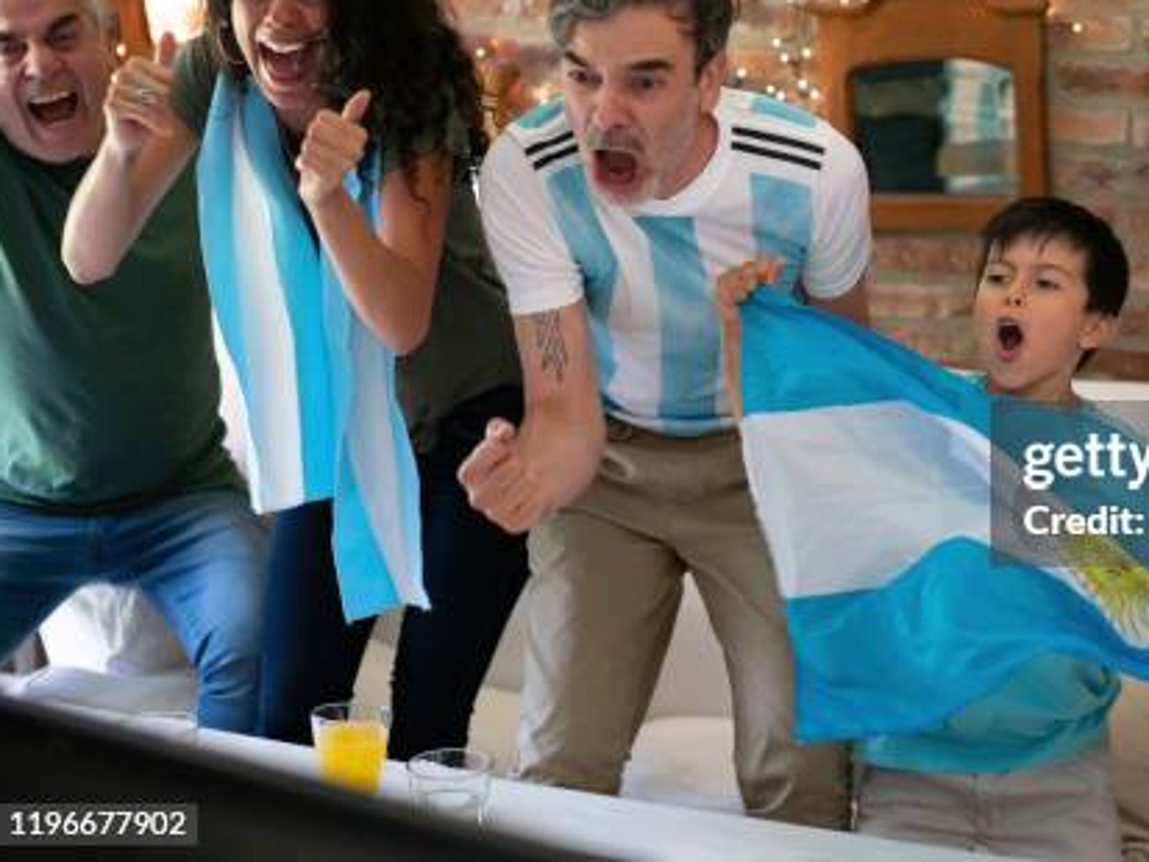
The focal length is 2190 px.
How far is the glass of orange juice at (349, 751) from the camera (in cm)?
181.2
